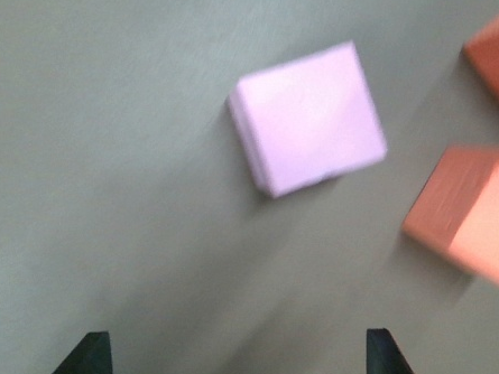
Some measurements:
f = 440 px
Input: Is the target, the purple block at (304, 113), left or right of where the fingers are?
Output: right
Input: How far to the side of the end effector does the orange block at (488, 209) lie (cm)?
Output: right 13.4 cm
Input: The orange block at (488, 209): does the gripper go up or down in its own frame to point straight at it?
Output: up
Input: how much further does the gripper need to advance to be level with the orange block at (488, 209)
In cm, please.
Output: 7.8 cm
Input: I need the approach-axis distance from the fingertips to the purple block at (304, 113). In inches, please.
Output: 2.5 in
